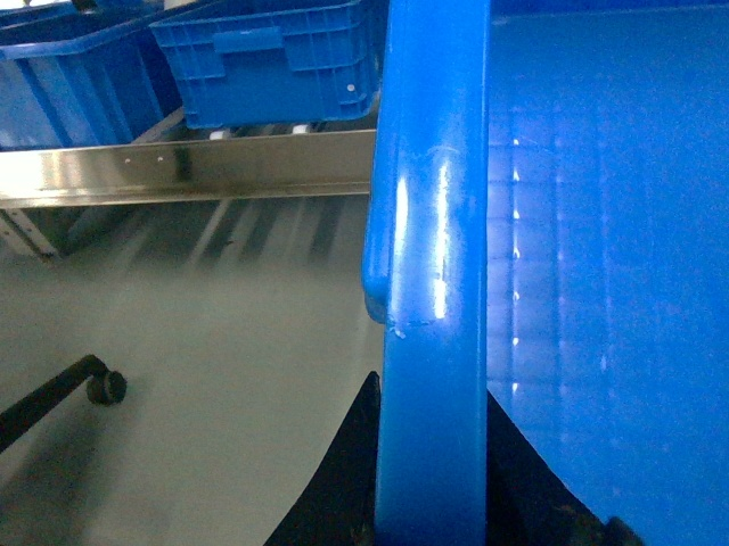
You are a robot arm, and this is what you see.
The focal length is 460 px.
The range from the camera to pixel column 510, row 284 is 23 cm.
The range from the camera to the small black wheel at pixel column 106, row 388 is 93 cm.
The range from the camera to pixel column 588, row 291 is 22 cm.
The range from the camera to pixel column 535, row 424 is 21 cm.
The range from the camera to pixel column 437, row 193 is 8 cm.
